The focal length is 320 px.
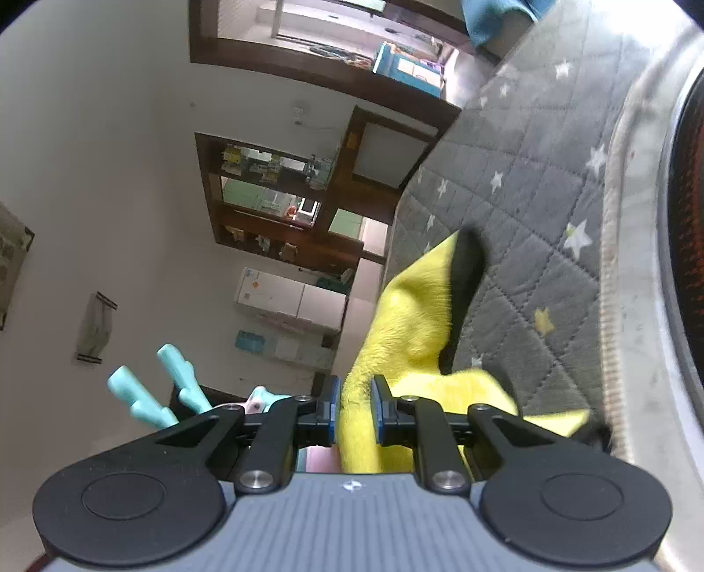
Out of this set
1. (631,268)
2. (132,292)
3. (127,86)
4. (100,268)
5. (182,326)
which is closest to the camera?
(631,268)

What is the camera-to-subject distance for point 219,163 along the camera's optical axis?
2808 millimetres

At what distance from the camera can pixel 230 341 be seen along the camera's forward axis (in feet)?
13.684

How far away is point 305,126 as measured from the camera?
2.213 metres

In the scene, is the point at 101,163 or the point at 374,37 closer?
the point at 101,163

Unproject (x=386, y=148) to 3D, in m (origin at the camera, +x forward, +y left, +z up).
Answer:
(2.279, -0.256, 1.200)

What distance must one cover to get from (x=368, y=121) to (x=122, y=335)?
335.2 centimetres

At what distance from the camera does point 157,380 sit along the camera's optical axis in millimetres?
3771

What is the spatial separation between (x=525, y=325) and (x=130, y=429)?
4.906 m

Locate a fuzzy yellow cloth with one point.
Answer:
[413,325]

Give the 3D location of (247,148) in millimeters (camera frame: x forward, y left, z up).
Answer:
(2660, 949, 1453)

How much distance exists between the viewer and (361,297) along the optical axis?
3.626 meters

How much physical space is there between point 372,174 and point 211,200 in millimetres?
1946

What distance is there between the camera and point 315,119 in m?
2.130

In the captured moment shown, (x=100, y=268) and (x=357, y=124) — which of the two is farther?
(x=100, y=268)

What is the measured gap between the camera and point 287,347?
14.040 ft

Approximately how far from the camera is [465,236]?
0.307 m

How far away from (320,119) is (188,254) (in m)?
2.967
